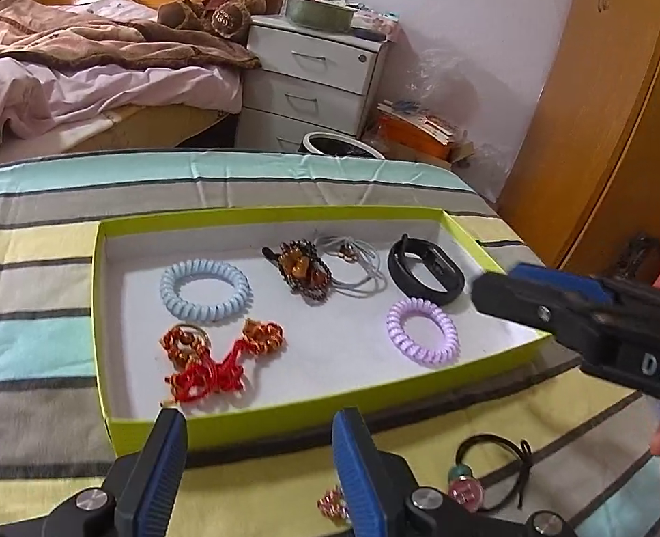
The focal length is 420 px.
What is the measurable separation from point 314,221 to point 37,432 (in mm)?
232

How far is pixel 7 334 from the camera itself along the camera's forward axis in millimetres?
184

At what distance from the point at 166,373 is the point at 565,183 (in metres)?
1.15

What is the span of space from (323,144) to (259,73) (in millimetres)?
308

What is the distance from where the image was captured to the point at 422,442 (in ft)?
0.69

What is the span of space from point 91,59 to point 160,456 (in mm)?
992

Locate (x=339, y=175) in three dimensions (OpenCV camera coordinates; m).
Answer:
(0.011, -0.096, 0.432)

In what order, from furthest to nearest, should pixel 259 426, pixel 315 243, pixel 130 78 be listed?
1. pixel 130 78
2. pixel 315 243
3. pixel 259 426

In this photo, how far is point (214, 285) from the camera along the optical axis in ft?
0.85

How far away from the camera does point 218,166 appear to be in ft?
1.27

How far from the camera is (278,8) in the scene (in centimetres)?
129.6

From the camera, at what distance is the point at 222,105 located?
1.10m

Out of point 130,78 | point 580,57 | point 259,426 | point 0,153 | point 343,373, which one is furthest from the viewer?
point 580,57

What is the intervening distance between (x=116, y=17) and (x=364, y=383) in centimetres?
166.4

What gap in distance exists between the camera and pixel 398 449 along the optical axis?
204mm

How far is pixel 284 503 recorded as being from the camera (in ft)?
0.54

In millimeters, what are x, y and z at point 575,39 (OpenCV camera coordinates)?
(871, -795, 1106)

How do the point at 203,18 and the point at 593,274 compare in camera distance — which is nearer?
the point at 593,274

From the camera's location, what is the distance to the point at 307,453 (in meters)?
0.19

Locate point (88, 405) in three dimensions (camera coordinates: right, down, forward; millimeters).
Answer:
(-116, 65, 171)

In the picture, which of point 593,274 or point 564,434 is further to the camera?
point 593,274

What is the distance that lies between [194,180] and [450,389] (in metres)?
0.28
